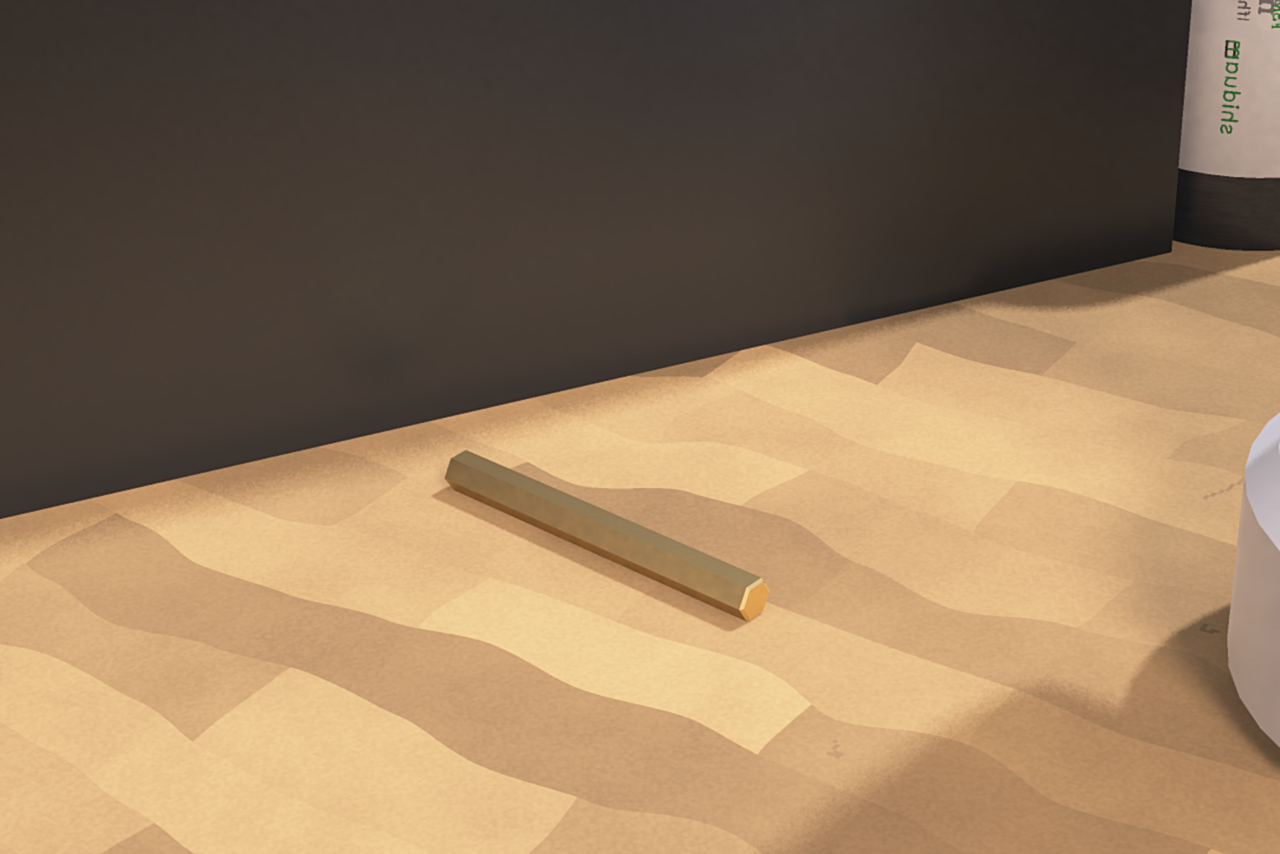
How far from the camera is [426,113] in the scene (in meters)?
0.370

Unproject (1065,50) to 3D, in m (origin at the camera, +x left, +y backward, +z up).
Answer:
(-0.075, -0.413, 0.066)

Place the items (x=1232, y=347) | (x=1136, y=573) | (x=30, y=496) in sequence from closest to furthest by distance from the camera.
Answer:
(x=1136, y=573) → (x=30, y=496) → (x=1232, y=347)

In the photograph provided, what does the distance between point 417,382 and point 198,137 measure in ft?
0.192

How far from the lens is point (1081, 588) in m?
0.343

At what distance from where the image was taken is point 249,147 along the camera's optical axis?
1.182 ft

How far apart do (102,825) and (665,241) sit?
0.481 ft

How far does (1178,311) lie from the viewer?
1.382ft

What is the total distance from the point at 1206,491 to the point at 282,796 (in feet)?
0.501

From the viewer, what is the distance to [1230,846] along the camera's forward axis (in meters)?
0.290

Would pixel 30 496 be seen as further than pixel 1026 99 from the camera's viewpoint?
No

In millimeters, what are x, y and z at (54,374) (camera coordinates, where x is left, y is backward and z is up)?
(91, -364, 8)

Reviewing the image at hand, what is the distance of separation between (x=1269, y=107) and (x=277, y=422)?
18.9 centimetres

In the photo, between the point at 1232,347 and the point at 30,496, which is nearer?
the point at 30,496

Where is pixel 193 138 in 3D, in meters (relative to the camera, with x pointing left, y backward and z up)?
(0.068, -0.356, 0.044)

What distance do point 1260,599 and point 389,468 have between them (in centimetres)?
14.6

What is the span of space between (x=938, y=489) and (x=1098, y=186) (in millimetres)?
89

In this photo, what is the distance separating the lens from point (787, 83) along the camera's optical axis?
0.394m

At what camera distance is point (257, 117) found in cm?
35.9

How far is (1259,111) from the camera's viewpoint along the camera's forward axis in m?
0.429

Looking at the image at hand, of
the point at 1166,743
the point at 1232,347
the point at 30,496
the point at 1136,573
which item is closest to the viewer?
the point at 1166,743

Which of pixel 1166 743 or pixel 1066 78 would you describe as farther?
pixel 1066 78

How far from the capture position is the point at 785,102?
1.296 ft
